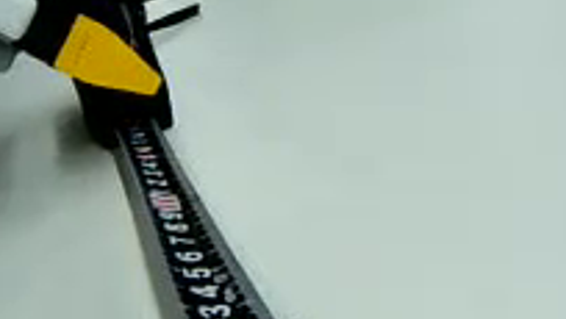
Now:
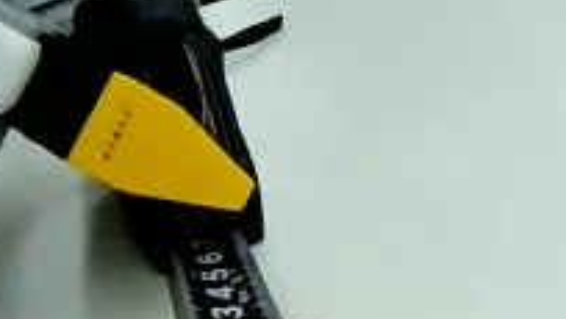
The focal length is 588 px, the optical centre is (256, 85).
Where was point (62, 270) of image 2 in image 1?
[40, 162]
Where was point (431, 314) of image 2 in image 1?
[262, 146]
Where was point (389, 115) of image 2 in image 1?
[261, 57]
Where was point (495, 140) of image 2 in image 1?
[325, 63]
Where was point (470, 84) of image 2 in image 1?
[320, 36]
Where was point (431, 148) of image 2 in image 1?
[282, 71]
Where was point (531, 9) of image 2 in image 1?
out of view
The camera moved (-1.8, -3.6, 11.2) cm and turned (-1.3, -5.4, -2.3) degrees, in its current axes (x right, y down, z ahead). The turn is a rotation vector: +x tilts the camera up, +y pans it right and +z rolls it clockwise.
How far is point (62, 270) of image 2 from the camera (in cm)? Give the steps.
In image 1: (40, 162)
Lens distortion: too large to triangulate
Depth by eye ~ 19.6 cm
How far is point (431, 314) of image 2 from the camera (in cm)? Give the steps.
In image 1: (262, 146)
Lens distortion: too large to triangulate
Depth by eye ~ 13.3 cm
